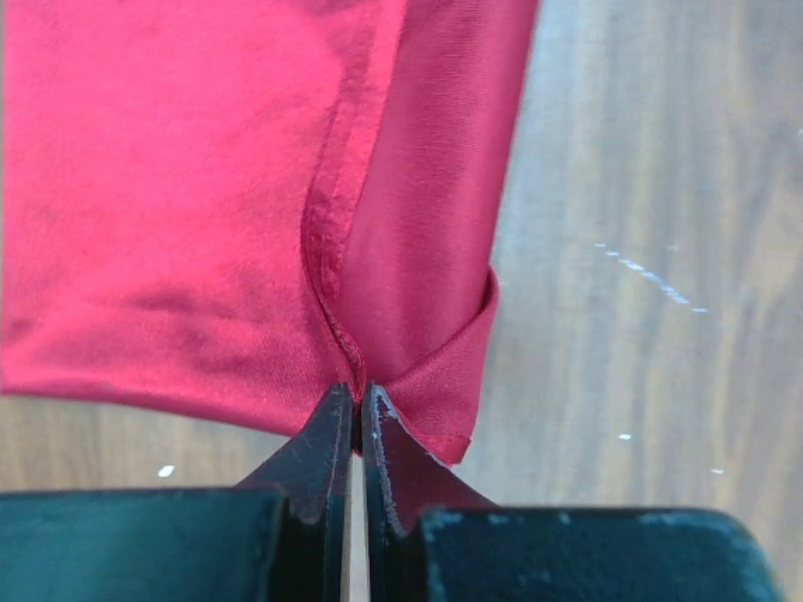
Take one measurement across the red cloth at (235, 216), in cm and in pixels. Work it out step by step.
Real size ~ 17.5 cm
Endpoints: (4, 212), (494, 222)
Size in pixels = sqrt((494 - 4)**2 + (222 - 212)**2) = 490 px
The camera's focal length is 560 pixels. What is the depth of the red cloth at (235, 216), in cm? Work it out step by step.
Distance = focal length * real size / size in pixels = 560 * 17.5 / 490 = 20.0 cm
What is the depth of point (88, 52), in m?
0.190
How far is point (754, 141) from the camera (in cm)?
18.4
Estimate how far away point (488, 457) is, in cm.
21.0
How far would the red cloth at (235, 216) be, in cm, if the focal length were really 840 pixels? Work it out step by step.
Distance = focal length * real size / size in pixels = 840 * 17.5 / 490 = 30.0 cm
